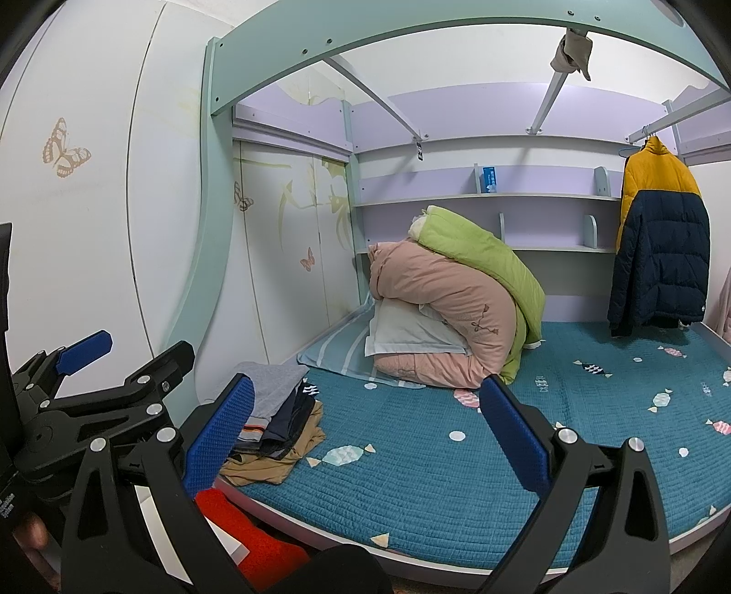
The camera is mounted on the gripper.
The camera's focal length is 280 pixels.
Is point (487, 342) farther from the camera than point (331, 466)?
yes
Compare the depth of point (197, 299) and point (484, 350); which is closer to the camera?
point (197, 299)
How far is point (167, 252) from me, looking through this camera in mm? Number only.
558
